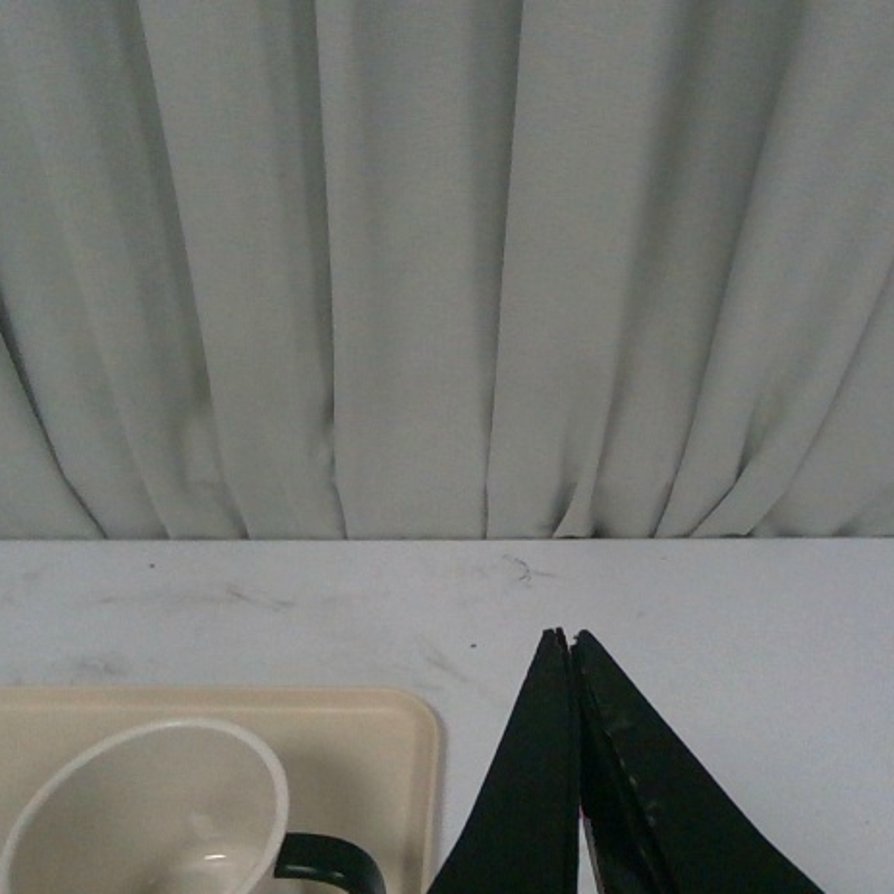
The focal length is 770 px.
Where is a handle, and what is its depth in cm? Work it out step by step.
Pixel: (333, 875)
Edges: (288, 879), (383, 879)
Span in the image = 383 - 288 = 95 px
Physical span ≈ 3.4 cm
Distance from the camera = focal length × physical span / span in the image = 770 × 3.4 / 95 = 27.6 cm
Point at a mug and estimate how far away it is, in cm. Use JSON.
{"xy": [145, 840], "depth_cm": 32.6}
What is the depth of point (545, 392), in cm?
46.1
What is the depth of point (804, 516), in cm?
54.0
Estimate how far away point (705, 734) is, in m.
0.41
